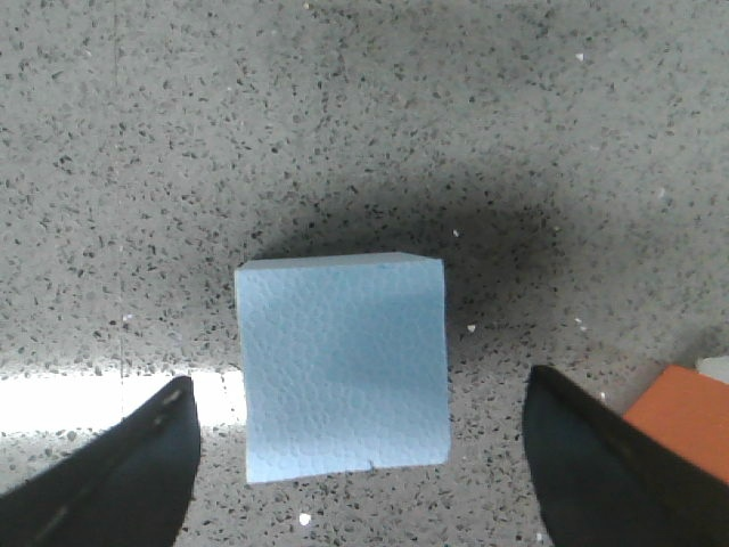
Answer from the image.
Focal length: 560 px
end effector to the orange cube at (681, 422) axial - 0.076 m.
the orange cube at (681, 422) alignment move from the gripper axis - Right: 0.114 m, then down: 0.057 m.
